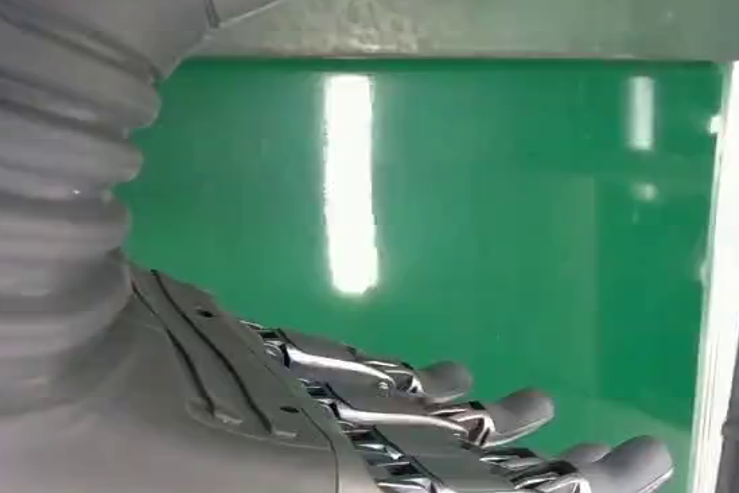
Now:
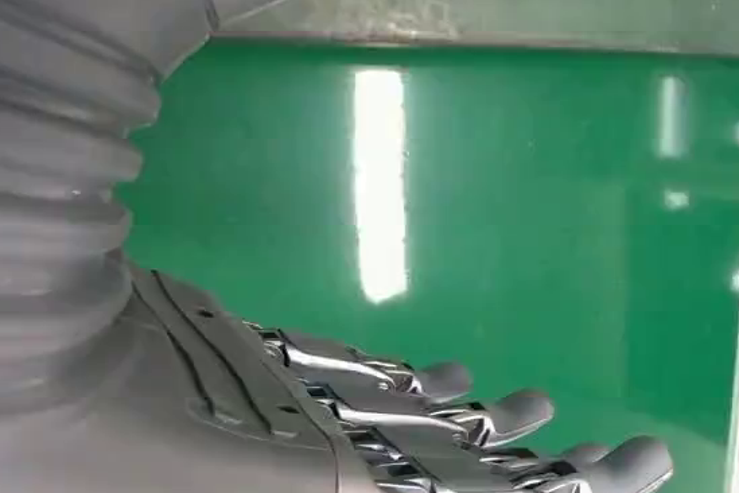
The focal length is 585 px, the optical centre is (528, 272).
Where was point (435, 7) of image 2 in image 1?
[396, 22]
